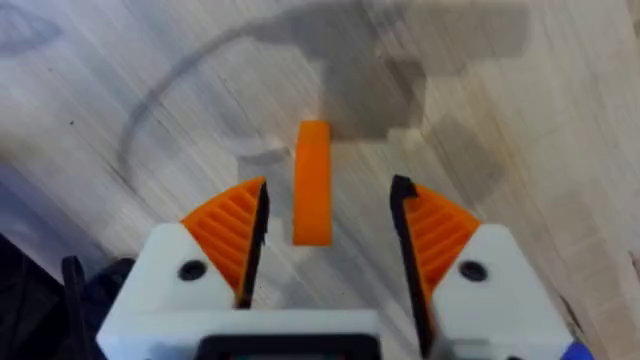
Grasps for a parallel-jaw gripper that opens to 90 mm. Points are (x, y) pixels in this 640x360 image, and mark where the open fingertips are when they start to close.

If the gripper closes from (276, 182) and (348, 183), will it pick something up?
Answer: Yes

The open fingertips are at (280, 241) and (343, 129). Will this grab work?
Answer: Yes

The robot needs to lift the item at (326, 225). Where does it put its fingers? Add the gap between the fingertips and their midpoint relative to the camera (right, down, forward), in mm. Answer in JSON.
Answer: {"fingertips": [[276, 184], [349, 182]], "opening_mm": 40, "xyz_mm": [-6, 5, 200]}

